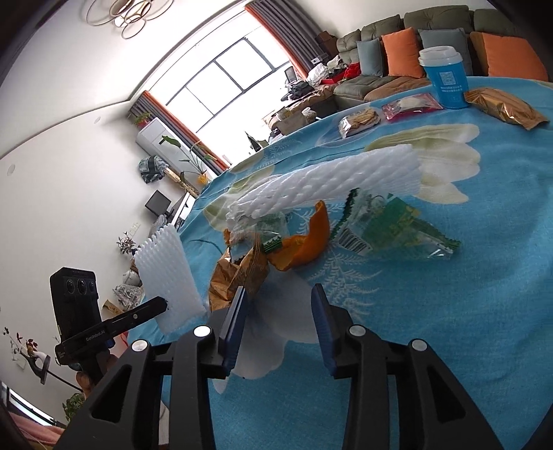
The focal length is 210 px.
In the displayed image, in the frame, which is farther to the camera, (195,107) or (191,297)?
(195,107)

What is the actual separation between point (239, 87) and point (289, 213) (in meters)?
5.092

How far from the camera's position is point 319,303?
9.7cm

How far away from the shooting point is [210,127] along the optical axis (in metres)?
4.265

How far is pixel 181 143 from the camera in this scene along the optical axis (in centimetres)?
306.9

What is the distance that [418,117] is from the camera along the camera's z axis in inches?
7.12

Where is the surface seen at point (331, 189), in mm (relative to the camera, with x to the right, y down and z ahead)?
(28, -27, 109)

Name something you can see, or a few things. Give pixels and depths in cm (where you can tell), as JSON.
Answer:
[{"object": "gold packet", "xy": [505, 107]}, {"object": "clear snack bag", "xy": [358, 119]}, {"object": "crumpled gold snack wrapper", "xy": [238, 273], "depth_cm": 15.4}, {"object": "clear green-printed wrapper", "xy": [391, 228]}, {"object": "blue paper cup", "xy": [444, 78]}, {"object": "pink packet", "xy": [411, 102], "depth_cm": 19.6}]

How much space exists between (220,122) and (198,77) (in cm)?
126.0

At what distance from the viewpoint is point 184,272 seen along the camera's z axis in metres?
0.202

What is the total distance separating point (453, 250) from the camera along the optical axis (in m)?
0.092

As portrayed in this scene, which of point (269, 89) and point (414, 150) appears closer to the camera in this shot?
point (414, 150)

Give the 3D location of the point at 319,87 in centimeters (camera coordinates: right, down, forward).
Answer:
(51.4, -193.9, 215.7)

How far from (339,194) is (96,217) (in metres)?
2.645

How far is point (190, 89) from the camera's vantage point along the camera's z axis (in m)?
3.583

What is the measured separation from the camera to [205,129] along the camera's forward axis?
13.983 feet

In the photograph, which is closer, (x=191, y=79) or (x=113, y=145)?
(x=113, y=145)

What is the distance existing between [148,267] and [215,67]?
5.117m
